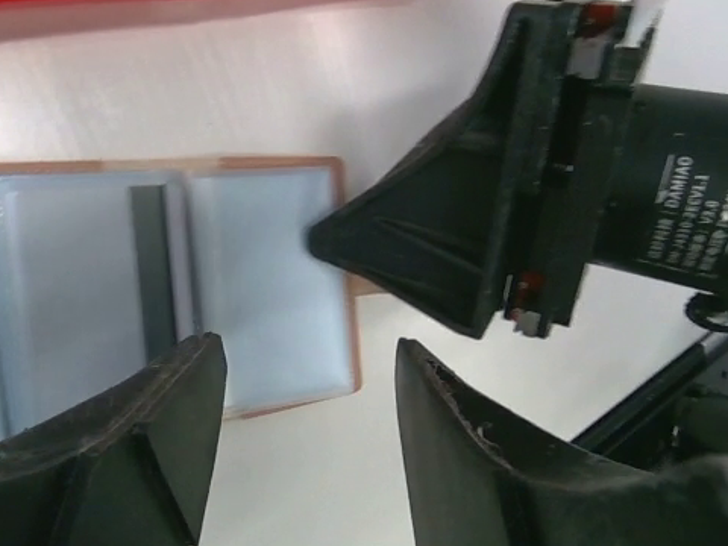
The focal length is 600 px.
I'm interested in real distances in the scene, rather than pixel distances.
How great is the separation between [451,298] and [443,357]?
0.325ft

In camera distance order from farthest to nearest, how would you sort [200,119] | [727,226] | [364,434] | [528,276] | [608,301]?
[608,301] > [364,434] > [200,119] > [528,276] > [727,226]

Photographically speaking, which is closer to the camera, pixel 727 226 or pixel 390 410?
pixel 727 226

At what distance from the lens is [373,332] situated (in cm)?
27.7

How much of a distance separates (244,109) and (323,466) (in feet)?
0.521

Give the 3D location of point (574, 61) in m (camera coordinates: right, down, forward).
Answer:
(0.054, -0.055, 0.156)

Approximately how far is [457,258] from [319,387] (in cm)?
8.9

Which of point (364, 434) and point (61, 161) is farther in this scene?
point (364, 434)

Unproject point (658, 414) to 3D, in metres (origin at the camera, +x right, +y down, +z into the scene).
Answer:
(0.192, 0.093, 0.398)

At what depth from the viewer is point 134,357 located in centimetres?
21.3

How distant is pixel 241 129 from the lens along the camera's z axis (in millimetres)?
233

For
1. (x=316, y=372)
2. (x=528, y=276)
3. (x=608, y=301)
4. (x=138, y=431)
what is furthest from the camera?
(x=608, y=301)

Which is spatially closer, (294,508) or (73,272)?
(73,272)

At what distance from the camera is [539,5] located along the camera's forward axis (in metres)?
0.155

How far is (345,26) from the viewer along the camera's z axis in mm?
256

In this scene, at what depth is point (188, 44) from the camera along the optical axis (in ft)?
0.720

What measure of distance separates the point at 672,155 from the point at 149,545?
15.5cm

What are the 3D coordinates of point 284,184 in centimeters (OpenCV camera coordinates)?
(-3.3, -3.7, 24.3)

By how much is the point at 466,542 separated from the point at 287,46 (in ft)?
0.710

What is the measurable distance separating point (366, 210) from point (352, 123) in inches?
2.37

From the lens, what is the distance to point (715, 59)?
0.416m

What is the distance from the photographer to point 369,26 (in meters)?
0.263

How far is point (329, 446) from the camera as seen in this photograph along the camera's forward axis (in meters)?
0.268
